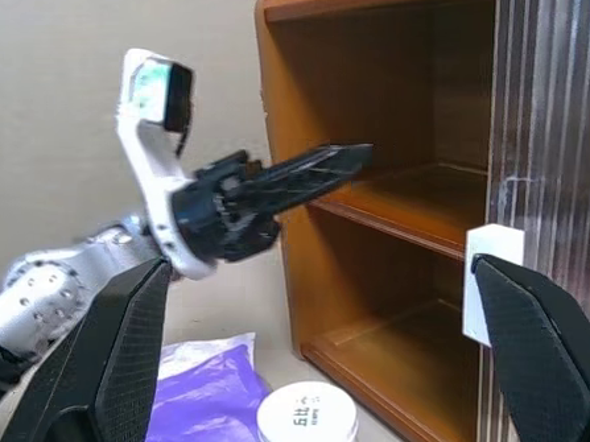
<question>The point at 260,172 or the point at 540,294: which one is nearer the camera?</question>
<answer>The point at 540,294</answer>
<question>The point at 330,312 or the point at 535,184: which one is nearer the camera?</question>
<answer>The point at 535,184</answer>
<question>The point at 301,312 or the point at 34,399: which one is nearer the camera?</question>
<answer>The point at 34,399</answer>
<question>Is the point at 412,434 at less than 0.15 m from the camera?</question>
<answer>No</answer>
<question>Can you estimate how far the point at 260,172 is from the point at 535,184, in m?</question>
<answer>0.139 m</answer>
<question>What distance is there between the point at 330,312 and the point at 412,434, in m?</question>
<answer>0.138 m</answer>
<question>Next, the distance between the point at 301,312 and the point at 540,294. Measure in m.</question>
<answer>0.366 m</answer>
